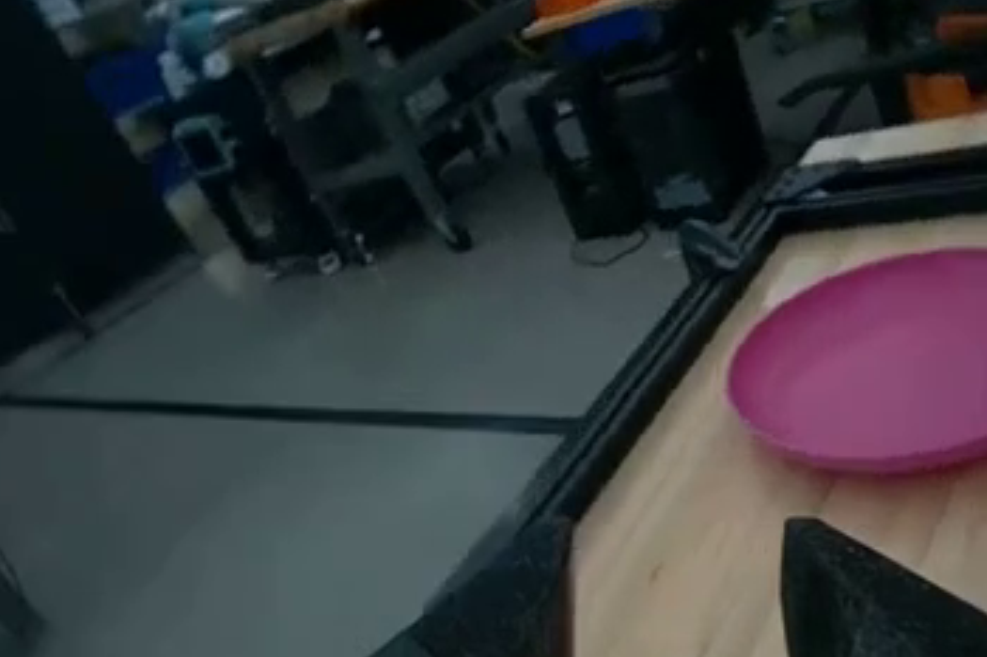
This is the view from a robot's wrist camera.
the magenta plate at pixel (926, 353) sideways distance from gripper (inches; positive means right) = +6.5
the magenta plate at pixel (926, 353) forward separation from the fingertips along the gripper's pointing direction (inches) = 15.5
